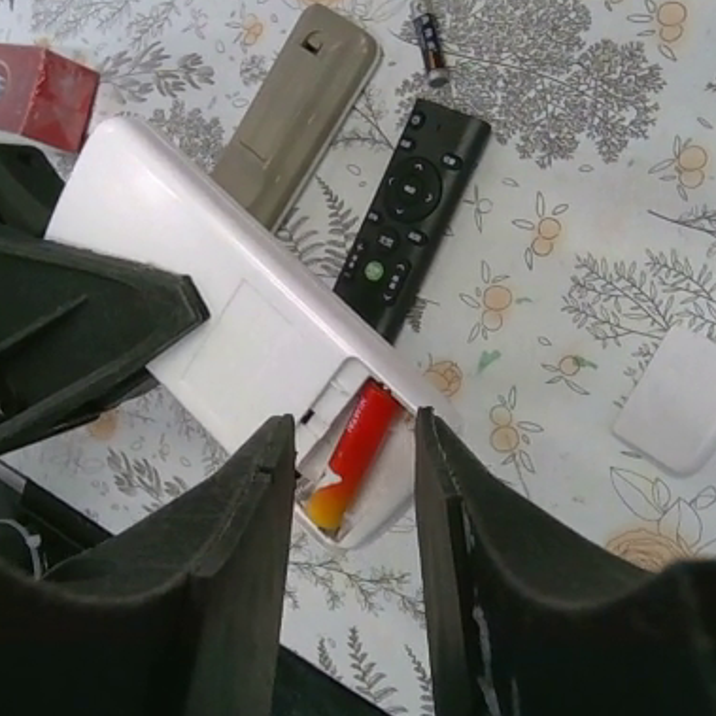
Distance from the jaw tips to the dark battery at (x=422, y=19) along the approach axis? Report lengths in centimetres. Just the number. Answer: 25.1
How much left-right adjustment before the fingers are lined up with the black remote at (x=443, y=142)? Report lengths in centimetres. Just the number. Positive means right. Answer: +3.6
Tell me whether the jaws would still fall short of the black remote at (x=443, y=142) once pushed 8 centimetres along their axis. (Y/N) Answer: Y
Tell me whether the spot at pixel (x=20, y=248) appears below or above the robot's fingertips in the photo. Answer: above
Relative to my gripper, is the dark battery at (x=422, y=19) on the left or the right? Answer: right
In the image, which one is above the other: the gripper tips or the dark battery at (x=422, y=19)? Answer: the dark battery at (x=422, y=19)
